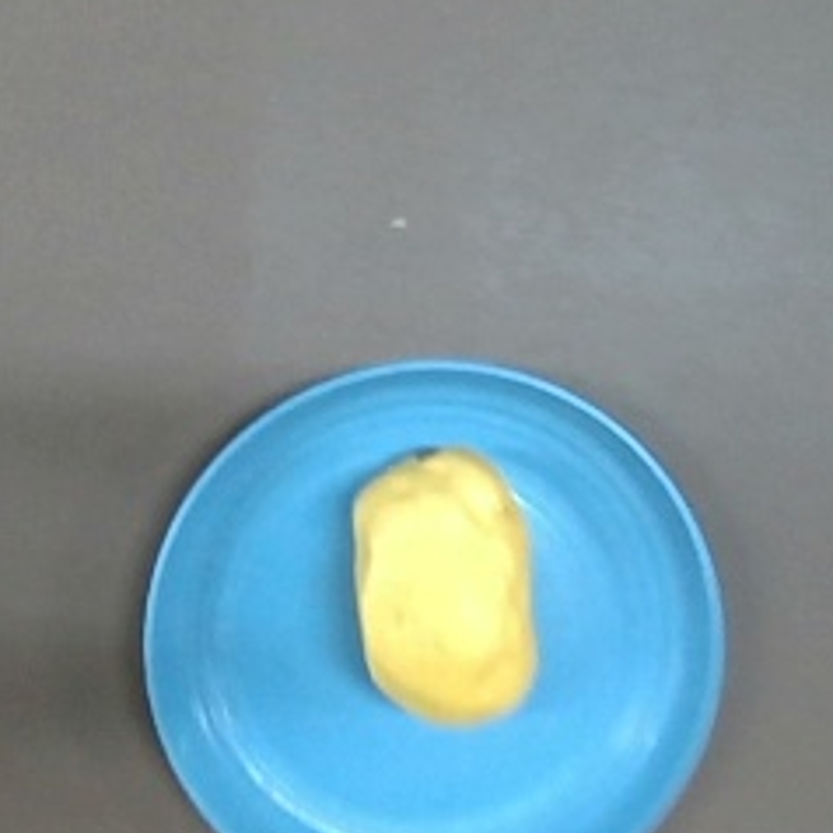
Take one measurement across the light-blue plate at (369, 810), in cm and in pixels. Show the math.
Real span ≈ 19.7 cm
Opposite edges: (145, 644), (722, 644)
Span in the image = 722 − 145 = 577 px
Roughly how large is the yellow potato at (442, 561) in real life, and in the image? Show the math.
Real span ≈ 8.7 cm
Opposite edges: (435, 454), (454, 722)
Span in the image = √((454 − 435)² + (722 − 454)²) = 269 px
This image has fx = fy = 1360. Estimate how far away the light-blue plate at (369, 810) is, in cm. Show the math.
Depth = focal length × real span ÷ span in the image = 1360 × 19.7 ÷ 577 = 46.4 cm
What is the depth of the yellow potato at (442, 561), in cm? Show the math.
Depth = focal length × real span ÷ span in the image = 1360 × 8.7 ÷ 269 = 44.0 cm
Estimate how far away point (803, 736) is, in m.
0.483
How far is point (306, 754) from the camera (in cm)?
47.8
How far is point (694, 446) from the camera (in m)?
0.470
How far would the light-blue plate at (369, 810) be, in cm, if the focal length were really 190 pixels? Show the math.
Depth = focal length × real span ÷ span in the image = 190 × 19.7 ÷ 577 = 6.5 cm
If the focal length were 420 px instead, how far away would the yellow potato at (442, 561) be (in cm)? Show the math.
Depth = focal length × real span ÷ span in the image = 420 × 8.7 ÷ 269 = 13.6 cm
